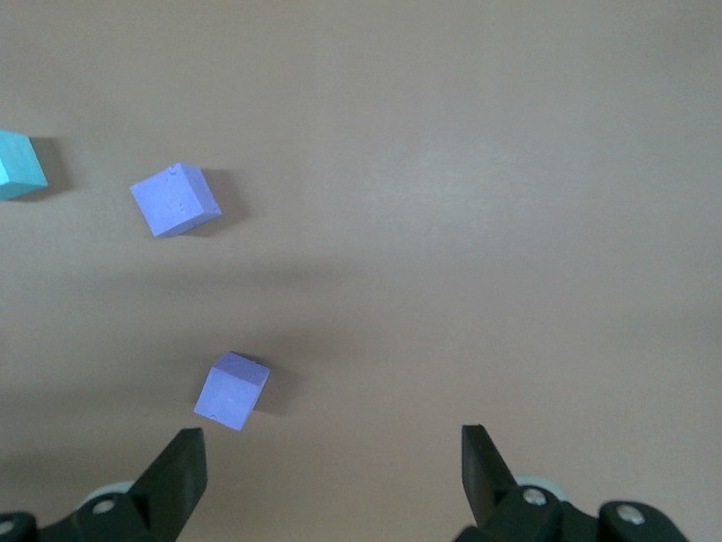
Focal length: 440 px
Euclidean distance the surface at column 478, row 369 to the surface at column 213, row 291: 0.345 meters
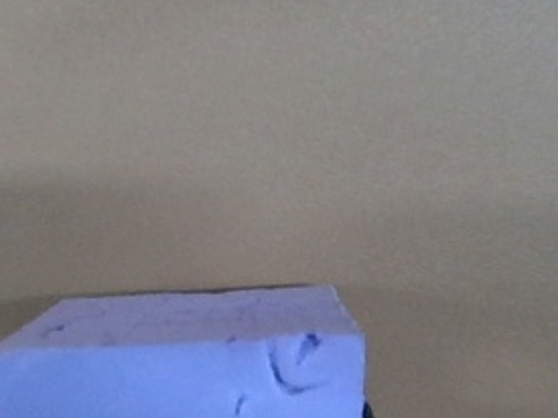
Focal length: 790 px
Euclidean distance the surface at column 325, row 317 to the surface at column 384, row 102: 0.061 meters
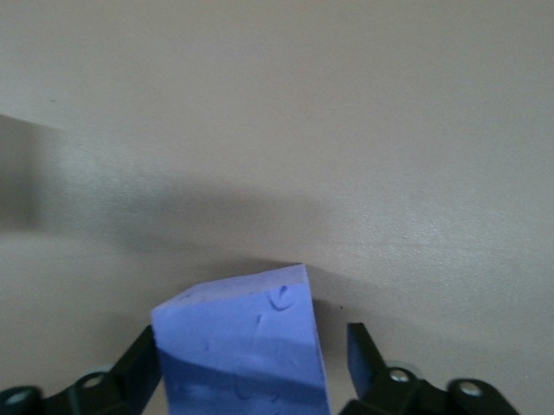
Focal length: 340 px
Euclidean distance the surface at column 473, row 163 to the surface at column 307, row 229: 0.101 meters
